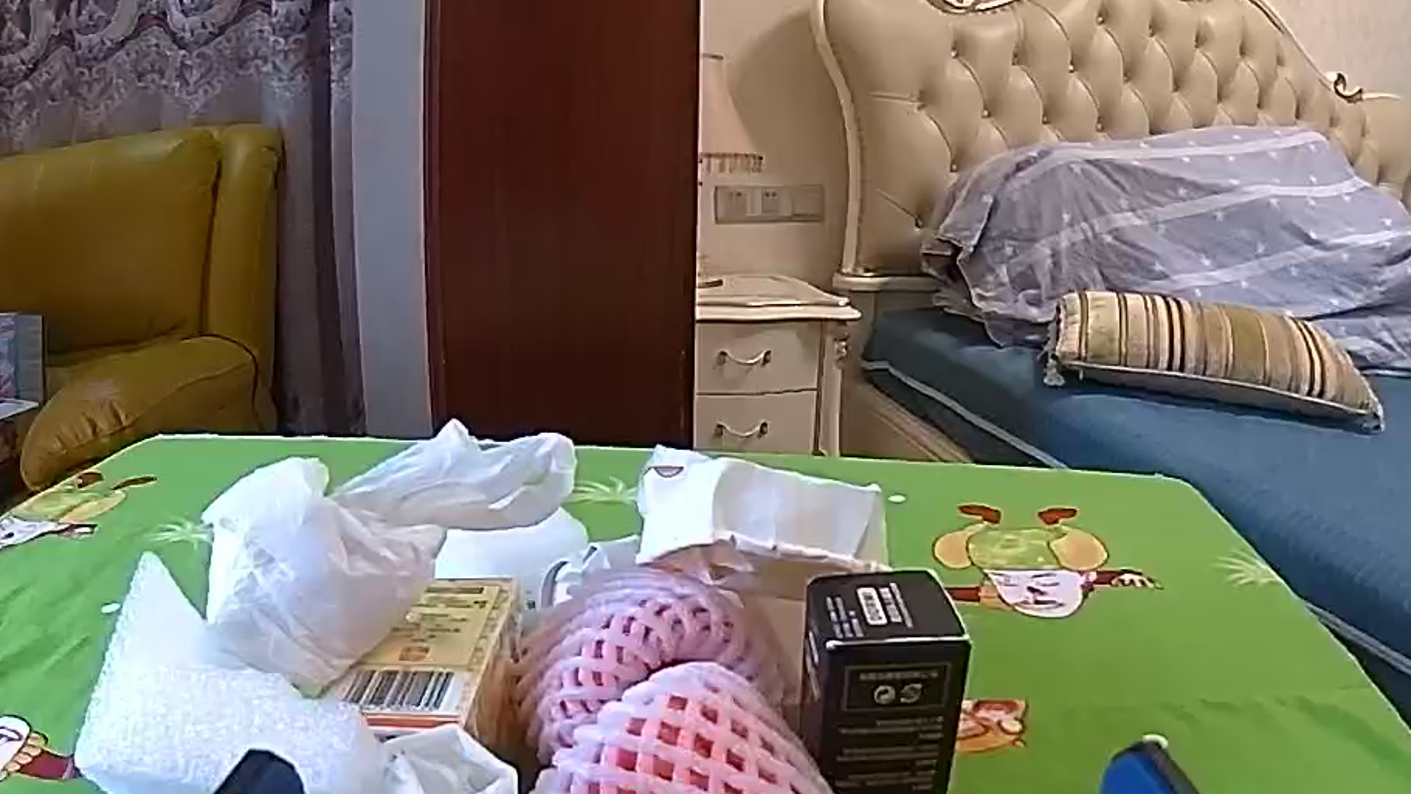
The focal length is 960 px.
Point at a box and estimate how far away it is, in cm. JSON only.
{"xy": [884, 642], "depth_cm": 24.1}
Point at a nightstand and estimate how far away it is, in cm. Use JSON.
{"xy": [765, 334], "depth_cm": 184.3}
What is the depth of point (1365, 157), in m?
2.246
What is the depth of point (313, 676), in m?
0.264
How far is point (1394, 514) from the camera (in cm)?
90.5
